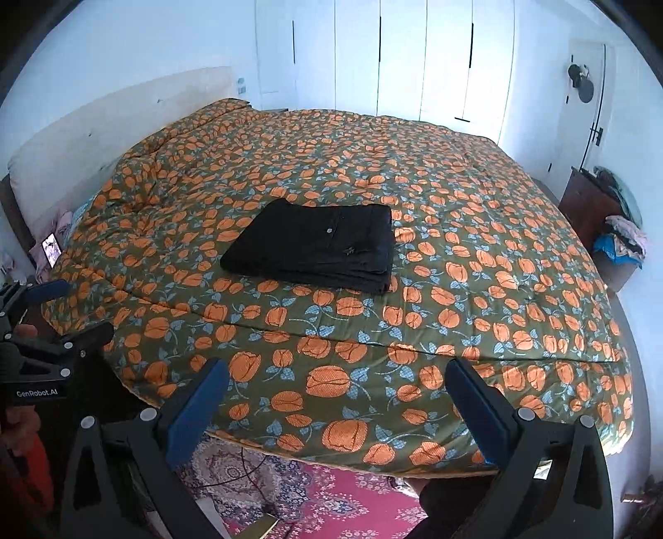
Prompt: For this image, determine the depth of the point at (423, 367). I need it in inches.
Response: 12.8 in

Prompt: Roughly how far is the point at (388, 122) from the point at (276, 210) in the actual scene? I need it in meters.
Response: 1.206 m

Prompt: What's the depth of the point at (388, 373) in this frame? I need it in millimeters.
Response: 319 mm

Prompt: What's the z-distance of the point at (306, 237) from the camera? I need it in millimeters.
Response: 499 mm

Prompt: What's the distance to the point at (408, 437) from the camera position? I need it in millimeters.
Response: 241 mm

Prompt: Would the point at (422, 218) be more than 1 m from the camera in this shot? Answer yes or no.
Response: no

